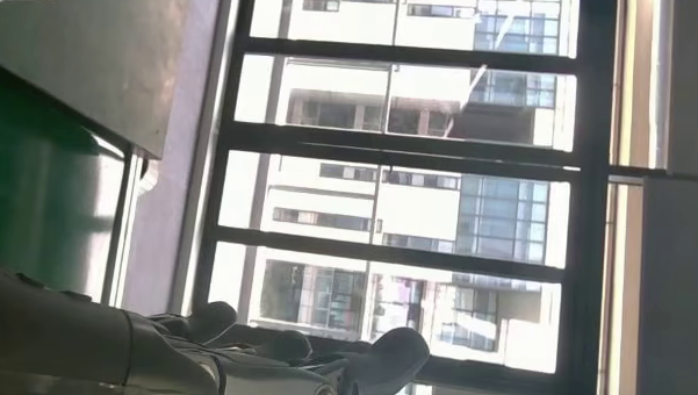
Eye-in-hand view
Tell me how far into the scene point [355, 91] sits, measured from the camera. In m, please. 2.795 m from the camera.
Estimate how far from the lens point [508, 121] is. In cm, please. Looks like 268.8 cm.
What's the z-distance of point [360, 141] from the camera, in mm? I'd estimate 2728 mm.
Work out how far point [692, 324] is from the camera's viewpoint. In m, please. The camera is 2.244 m from point [692, 324].
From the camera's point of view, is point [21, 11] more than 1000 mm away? no
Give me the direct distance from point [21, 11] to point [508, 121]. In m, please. approx 2.533 m
